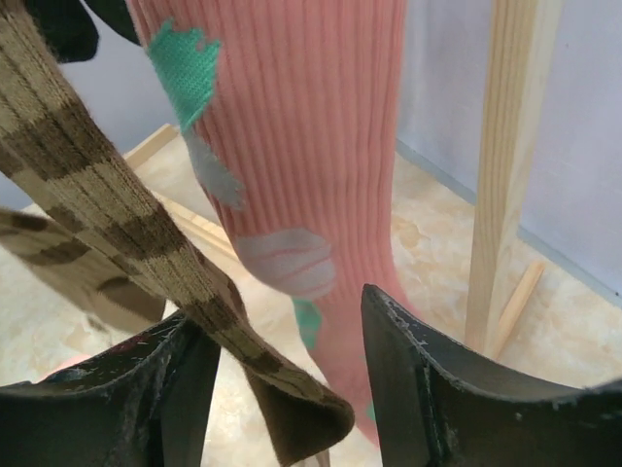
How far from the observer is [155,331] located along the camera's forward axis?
101 mm

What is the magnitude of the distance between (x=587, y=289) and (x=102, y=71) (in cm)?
73.9

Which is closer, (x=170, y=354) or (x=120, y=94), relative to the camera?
(x=170, y=354)

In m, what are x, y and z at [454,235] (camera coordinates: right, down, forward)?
(0.156, 0.003, 0.460)

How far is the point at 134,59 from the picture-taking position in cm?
69.4

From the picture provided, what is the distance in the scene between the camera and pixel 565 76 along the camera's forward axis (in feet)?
1.095

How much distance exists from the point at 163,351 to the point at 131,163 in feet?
2.169

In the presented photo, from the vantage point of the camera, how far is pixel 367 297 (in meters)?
0.140

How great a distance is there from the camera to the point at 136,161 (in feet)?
2.241

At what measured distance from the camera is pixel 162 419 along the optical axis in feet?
0.271

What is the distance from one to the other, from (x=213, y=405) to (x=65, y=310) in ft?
0.830

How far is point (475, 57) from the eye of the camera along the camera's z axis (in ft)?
1.331

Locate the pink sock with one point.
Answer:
(300,146)

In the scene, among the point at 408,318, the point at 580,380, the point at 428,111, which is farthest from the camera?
the point at 428,111

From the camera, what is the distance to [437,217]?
0.481m

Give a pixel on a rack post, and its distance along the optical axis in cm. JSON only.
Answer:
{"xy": [505, 165], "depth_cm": 15.2}

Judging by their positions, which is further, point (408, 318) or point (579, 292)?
point (579, 292)

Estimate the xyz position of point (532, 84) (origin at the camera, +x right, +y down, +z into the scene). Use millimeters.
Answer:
(69, -46, 131)

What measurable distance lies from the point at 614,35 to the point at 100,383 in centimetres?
36.1
